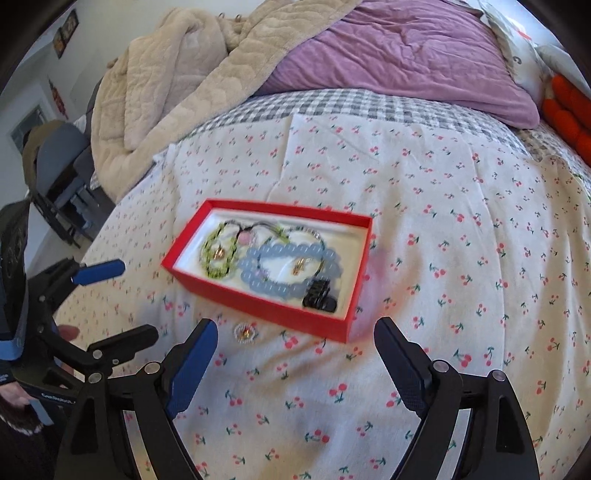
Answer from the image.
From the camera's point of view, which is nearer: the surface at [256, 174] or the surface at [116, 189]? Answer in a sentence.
Between the surface at [256, 174] and the surface at [116, 189], the lens is nearest to the surface at [256, 174].
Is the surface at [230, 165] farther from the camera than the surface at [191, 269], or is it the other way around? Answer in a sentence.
Checking the surface at [230, 165] against the surface at [191, 269], the farther from the camera turns out to be the surface at [230, 165].
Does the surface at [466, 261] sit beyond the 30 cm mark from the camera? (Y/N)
N
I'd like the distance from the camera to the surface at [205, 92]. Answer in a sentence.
In camera coordinates, the surface at [205, 92] has a depth of 47 cm.
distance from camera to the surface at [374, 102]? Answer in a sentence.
From the lens, the surface at [374, 102] is about 35 cm away.
